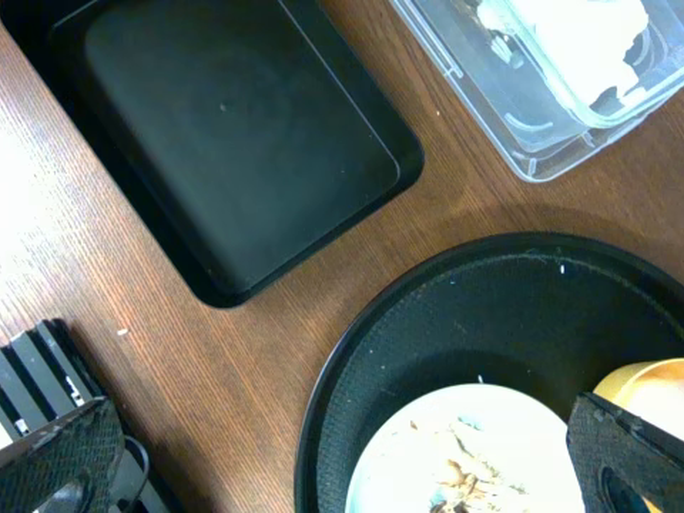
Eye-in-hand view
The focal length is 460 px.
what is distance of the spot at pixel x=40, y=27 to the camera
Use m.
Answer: approx. 0.350 meters
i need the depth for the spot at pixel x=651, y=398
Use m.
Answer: approx. 0.307 meters
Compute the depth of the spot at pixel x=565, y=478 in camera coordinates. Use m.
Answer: approx. 0.347 meters
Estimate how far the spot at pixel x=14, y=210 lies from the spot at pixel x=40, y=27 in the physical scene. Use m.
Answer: approx. 0.139 meters
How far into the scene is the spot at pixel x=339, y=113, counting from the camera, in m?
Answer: approx. 0.364 meters
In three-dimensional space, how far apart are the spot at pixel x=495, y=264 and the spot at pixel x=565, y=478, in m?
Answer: approx. 0.171 meters
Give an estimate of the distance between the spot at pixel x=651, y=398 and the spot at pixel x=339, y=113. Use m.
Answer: approx. 0.303 meters
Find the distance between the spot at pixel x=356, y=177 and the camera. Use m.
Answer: approx. 0.362 meters
